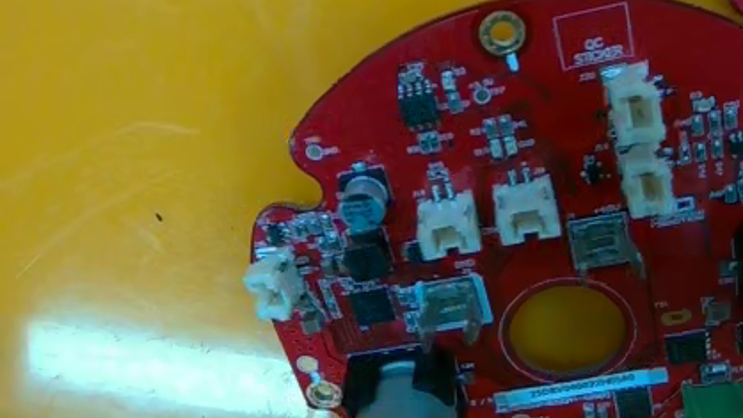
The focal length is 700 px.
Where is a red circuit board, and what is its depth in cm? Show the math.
Location: (555, 109)
Edges: (257, 217), (731, 254)
Apparent size = √((731 - 257)² + (254 - 217)²) = 475 px
Actual size ≈ 7.0 cm
Depth = focal length · actual size / apparent size = 700 · 7.0 / 475 = 10.3 cm
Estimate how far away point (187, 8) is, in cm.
10.6
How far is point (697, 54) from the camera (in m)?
0.091
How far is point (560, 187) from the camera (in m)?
0.098
